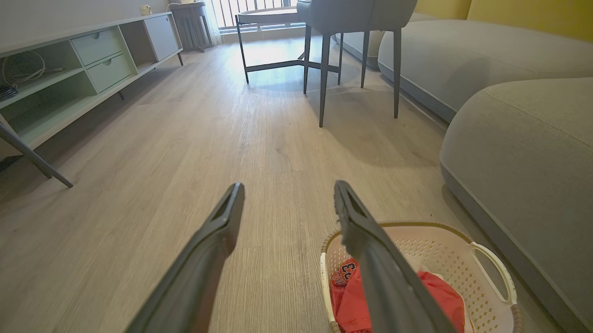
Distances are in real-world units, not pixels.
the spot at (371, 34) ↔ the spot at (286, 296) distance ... 69 inches
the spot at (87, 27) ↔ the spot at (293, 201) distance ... 58 inches
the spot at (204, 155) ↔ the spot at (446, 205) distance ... 37 inches
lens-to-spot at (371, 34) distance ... 64 inches
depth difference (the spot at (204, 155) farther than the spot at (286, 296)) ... 20 inches
